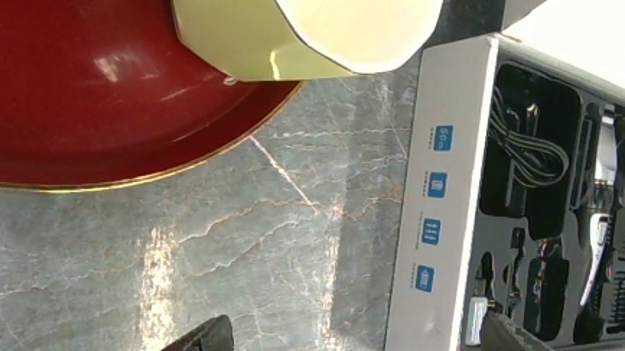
Is the direct distance between the white cardboard box at (x=573, y=16) and the gripper's fingertips over 20 cm? Return a boolean.
True

Which direction in the image, down or up, should the red plate at (x=44, y=74) be moved toward the white cardboard box at (x=573, y=16)?
up

When the red plate at (x=44, y=74) is moved to the white cardboard box at (x=573, y=16), does it go right or left in the photo?
right

The white cardboard box at (x=573, y=16) is fixed in place. Closer to the camera or farther from it: which way does the red plate at (x=44, y=74) have to go to reach it?
farther

